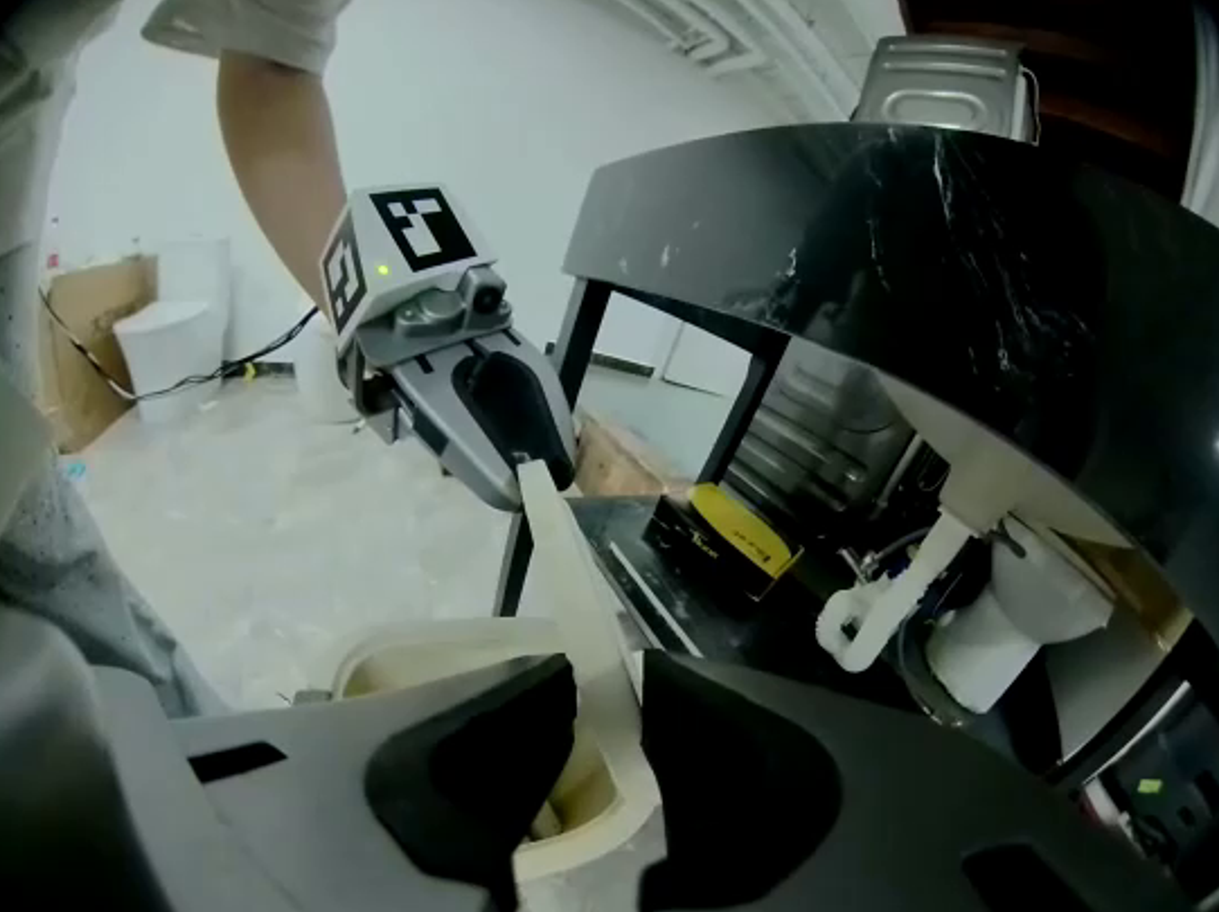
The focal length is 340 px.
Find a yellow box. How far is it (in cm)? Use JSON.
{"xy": [746, 539], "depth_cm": 57.7}
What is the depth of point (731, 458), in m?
0.761
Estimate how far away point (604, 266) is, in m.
0.330
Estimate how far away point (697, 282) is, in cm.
23.3
